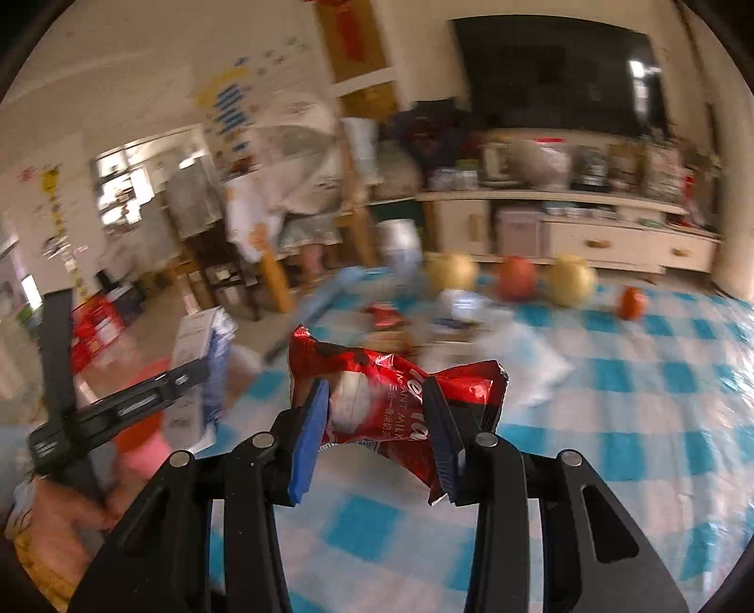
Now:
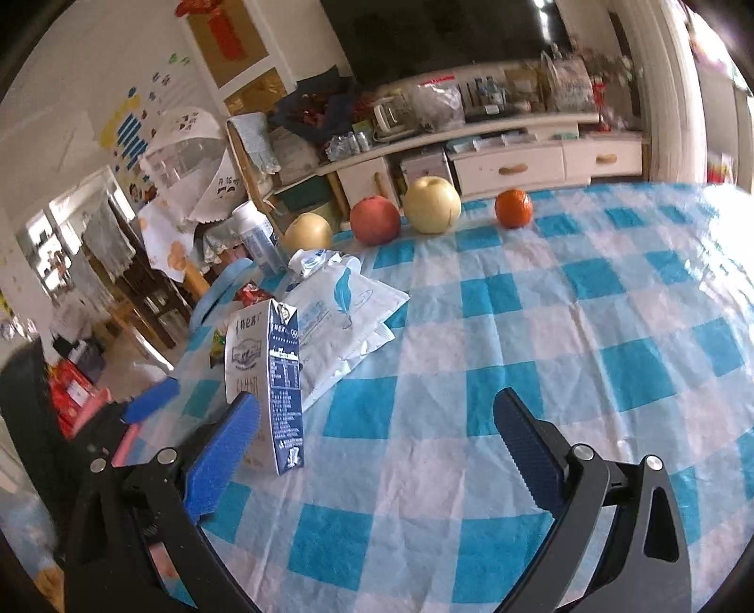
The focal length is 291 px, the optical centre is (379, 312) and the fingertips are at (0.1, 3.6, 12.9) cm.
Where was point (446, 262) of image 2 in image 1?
[577, 337]
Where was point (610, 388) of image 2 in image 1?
[679, 460]
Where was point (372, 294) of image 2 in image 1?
[546, 358]
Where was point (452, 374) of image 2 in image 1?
[586, 433]
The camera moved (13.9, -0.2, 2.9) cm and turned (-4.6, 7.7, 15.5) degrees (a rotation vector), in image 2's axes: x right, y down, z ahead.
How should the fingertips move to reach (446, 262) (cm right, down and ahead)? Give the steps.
Match in image 1: (577, 337)
Lens distortion: too large to triangulate
Depth by eye ≈ 32.8 cm
Right of the camera ≈ 7.8 cm
Down from the camera ≈ -5.7 cm
Offset = (right, down, depth) - fingertips = (7.8, -5.7, 32.8) - (0.1, 3.6, 12.9) = (7.7, -9.3, 19.9) cm
Would the fingertips close on that exact spot? no
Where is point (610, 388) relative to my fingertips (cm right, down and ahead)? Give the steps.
Match in image 1: (679, 460)
Lens distortion: too large to triangulate
Depth by eye ≈ 15.1 cm
Right of the camera ≈ 16.3 cm
Down from the camera ≈ 5.4 cm
Offset = (right, down, depth) - fingertips = (16.3, 5.4, 15.1) - (0.1, 3.6, 12.9) = (16.2, 1.8, 2.2) cm
Would the fingertips close on that exact spot? no
